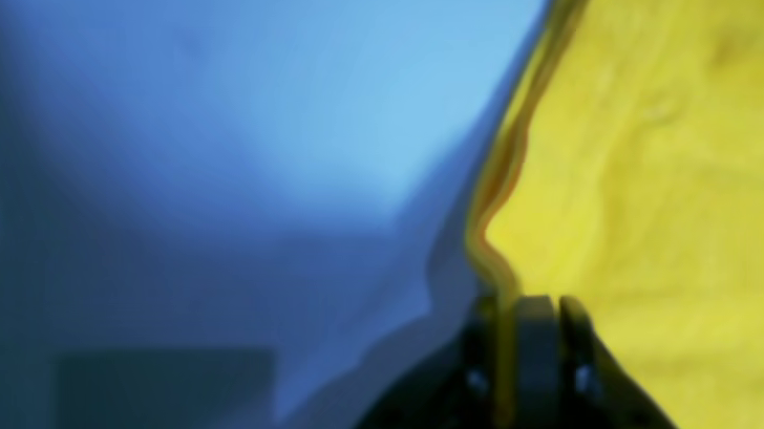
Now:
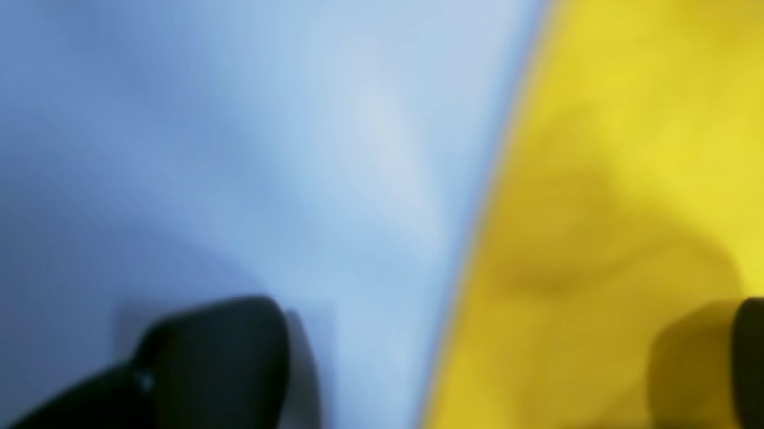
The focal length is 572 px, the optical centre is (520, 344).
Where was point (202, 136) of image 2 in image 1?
out of view
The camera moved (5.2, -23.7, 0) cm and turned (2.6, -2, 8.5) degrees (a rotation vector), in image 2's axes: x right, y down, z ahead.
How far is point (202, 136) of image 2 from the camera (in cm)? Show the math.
Match in image 1: out of view, so can't triangulate
Depth by eye ≈ 12.7 cm
